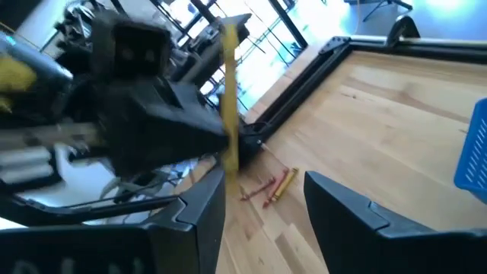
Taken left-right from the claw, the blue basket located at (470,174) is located 21.7 cm right.
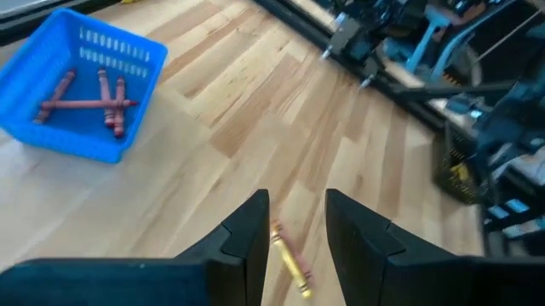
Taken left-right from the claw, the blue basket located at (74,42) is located 24.0 cm left.
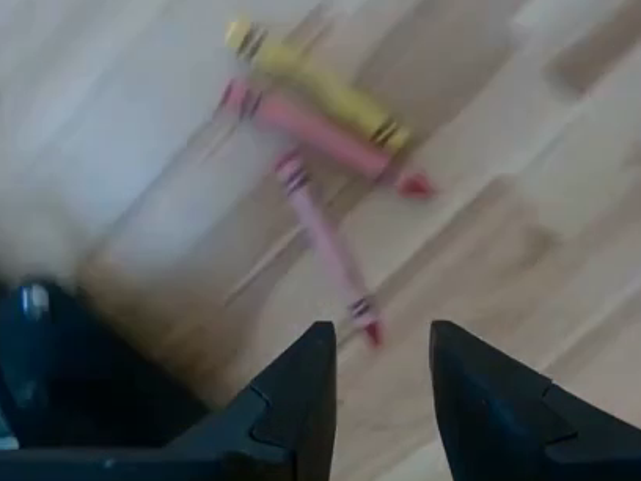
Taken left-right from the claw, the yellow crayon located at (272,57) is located 3.7 cm left.
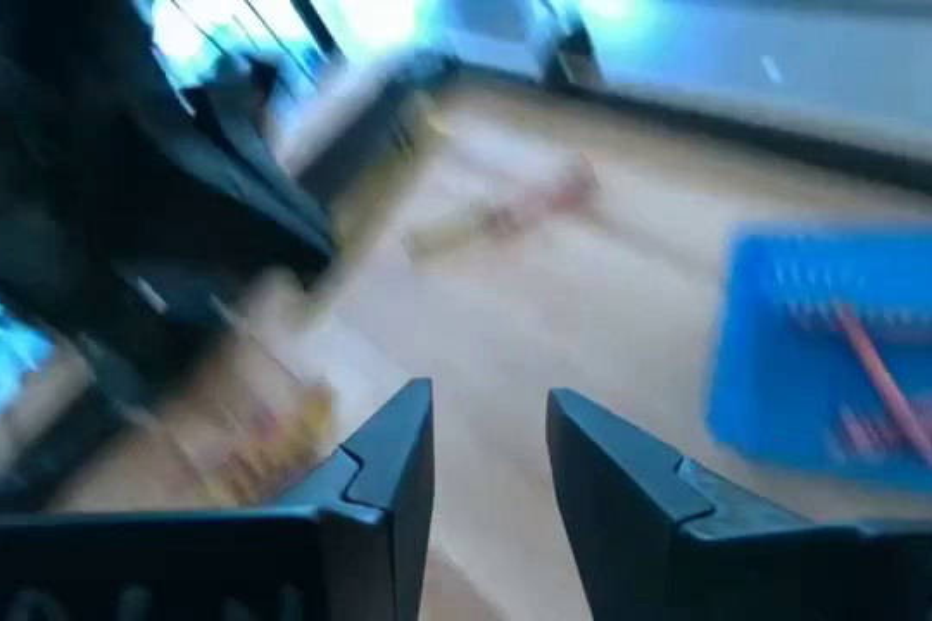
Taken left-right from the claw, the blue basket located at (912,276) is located 20.8 cm right.
